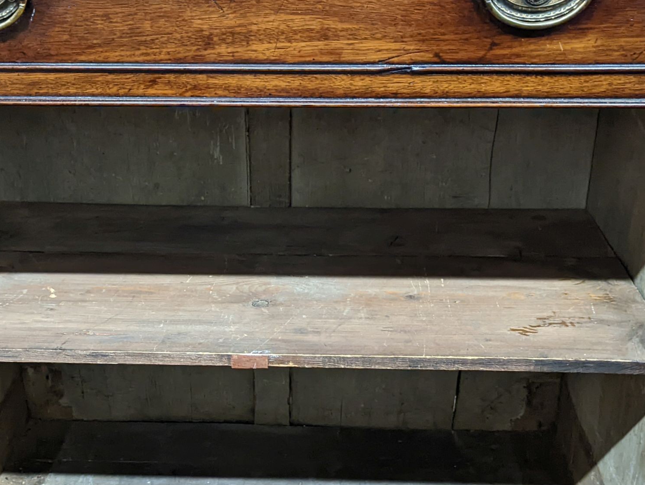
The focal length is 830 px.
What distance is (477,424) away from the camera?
1685 millimetres

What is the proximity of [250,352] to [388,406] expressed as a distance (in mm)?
717

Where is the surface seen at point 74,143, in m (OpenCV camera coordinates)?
(-0.45, -0.18, 1.48)

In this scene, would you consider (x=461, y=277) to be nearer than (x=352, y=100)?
No

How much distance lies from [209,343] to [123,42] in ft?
1.25

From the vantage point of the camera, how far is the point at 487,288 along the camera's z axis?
3.94ft

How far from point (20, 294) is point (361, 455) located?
0.75m

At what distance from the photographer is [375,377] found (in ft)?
5.38

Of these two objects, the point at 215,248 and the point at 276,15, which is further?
the point at 215,248

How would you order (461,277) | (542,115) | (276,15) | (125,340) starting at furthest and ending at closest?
(542,115)
(461,277)
(125,340)
(276,15)

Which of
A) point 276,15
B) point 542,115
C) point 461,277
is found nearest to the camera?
point 276,15

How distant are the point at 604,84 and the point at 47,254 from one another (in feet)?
2.81

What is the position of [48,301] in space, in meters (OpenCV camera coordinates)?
(-0.39, 0.08, 1.15)

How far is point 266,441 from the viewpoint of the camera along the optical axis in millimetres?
1635

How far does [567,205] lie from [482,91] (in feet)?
2.26

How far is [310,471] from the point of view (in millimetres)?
1552

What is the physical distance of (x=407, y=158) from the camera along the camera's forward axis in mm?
1490

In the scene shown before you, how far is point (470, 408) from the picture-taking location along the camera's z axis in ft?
5.47

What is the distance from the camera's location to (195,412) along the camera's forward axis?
66.6 inches

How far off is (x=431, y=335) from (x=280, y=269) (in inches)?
11.4

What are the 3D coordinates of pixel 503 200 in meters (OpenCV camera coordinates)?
(0.32, -0.07, 1.51)

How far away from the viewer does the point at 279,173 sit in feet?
4.91

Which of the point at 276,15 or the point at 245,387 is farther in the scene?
the point at 245,387
